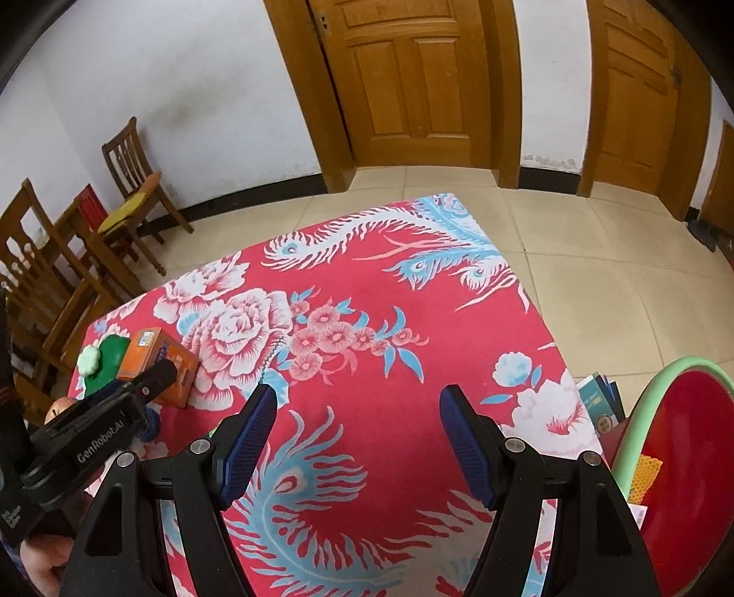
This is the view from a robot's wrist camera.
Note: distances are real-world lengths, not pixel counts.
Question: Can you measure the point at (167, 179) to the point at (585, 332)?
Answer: Around 90.5 in.

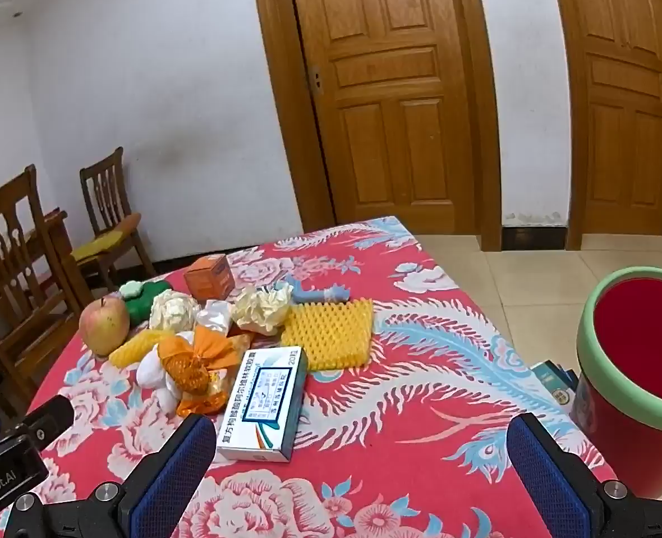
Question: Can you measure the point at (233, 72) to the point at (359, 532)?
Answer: Around 70.3 in.

